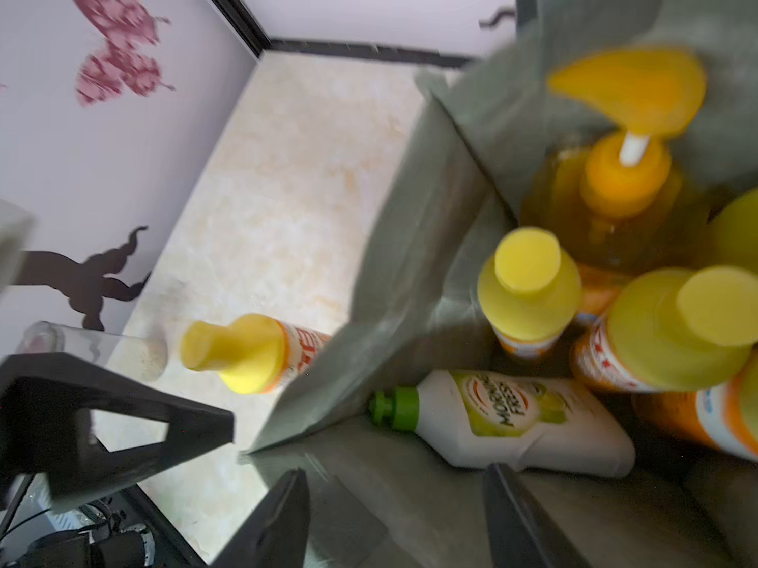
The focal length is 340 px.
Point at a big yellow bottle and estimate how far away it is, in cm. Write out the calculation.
Location: (678, 331)
Edges: (671, 268), (676, 389)
Span in the image = sqrt((676 - 671)^2 + (389 - 268)^2) = 121 px
True span ≈ 5.2 cm
Distance from the camera = focal length * true span / span in the image = 340 * 5.2 / 121 = 14.6 cm
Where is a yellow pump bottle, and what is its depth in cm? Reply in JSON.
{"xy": [613, 198], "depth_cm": 16.1}
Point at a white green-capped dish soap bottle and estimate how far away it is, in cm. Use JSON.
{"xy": [488, 418], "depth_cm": 25.6}
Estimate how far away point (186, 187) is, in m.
0.674
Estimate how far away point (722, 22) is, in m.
0.121
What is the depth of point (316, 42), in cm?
60.7
